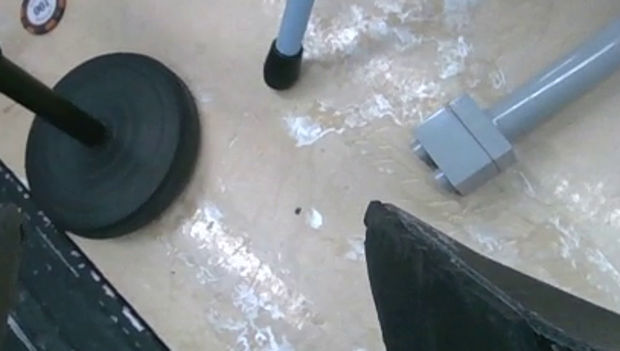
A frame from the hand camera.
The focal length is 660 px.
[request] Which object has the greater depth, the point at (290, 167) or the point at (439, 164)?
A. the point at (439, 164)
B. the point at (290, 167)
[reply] B
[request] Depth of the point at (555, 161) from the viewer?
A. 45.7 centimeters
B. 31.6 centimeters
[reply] B
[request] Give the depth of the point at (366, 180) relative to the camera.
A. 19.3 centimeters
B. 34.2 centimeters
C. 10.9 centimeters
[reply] B
